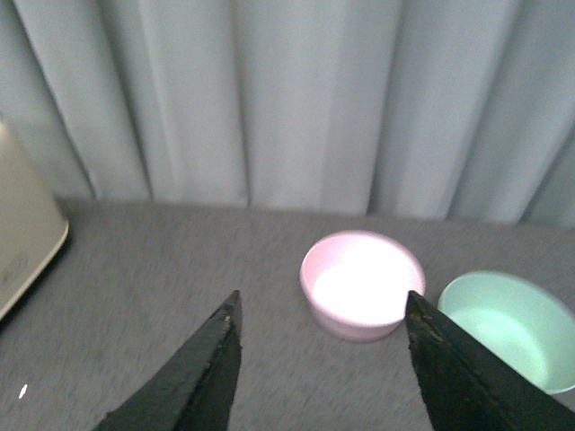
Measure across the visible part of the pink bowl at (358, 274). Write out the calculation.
True size ≈ 12.1 cm
Opposite edges: (323, 326), (391, 240)
Size in the image = sqrt((391 - 323)^2 + (326 - 240)^2) = 110 px
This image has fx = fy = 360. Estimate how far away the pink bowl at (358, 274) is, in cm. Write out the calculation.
Depth = focal length * true size / size in the image = 360 * 12.1 / 110 = 39.6 cm
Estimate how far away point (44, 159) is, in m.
0.467
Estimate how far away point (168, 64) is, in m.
0.375
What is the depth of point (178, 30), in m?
0.355
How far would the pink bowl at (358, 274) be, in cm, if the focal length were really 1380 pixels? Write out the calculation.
Depth = focal length * true size / size in the image = 1380 * 12.1 / 110 = 151.8 cm
